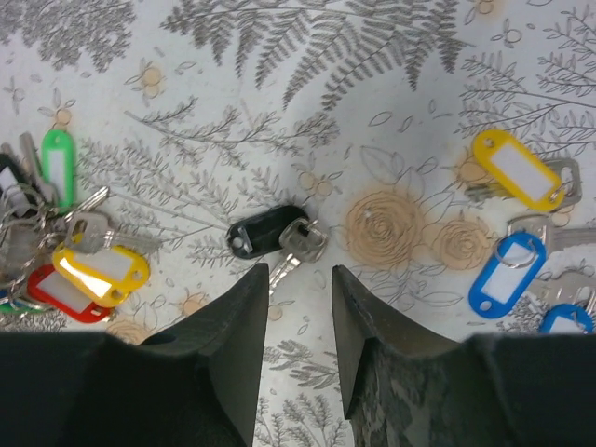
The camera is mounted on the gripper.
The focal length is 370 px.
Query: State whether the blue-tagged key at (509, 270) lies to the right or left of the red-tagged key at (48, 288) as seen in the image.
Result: right
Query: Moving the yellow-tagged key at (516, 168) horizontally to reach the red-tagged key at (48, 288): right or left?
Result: left
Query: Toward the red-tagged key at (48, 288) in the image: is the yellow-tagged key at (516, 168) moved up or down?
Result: down
